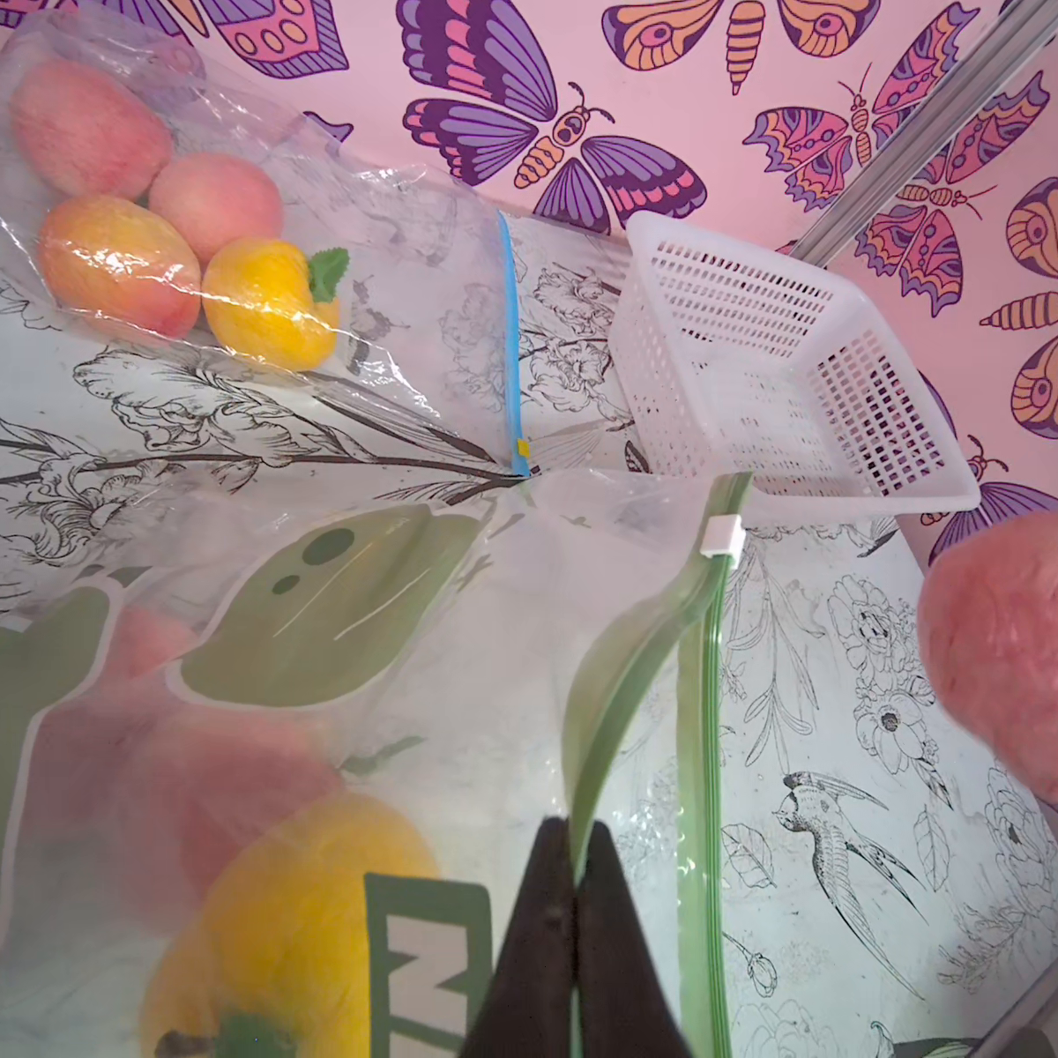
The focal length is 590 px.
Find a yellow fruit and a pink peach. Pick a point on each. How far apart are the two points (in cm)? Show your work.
Yellow fruit: at (266, 321), depth ≈ 32.6 cm
Pink peach: at (213, 196), depth ≈ 33.7 cm
Difference across the image ≈ 7.9 cm
Depth difference = 33.7 - 32.6 = 1.1 cm
Straight-line distance = √(difference across the image² + depth difference²) = √(7.9² + 1.1²) = 8.0 cm
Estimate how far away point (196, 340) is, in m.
0.329
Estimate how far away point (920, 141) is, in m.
0.674
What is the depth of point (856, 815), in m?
0.451
